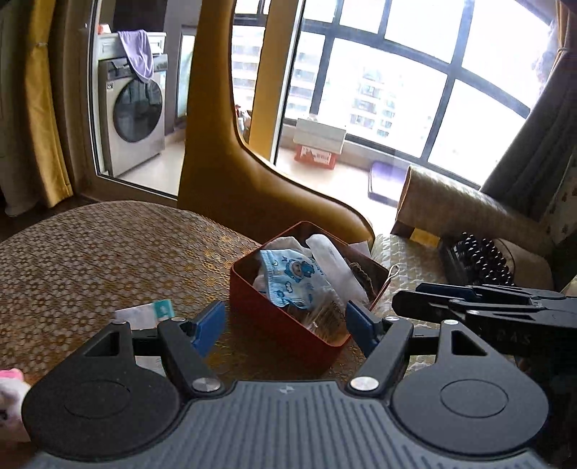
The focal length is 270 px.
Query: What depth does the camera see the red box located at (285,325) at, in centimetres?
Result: 31.5 centimetres
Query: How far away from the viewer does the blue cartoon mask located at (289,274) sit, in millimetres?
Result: 354 millimetres
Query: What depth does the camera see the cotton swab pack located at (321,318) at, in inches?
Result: 12.8 inches
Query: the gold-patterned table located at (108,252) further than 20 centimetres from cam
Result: yep
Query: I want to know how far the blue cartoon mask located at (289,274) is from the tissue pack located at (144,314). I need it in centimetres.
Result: 20.1 centimetres
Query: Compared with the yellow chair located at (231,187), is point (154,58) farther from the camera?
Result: yep
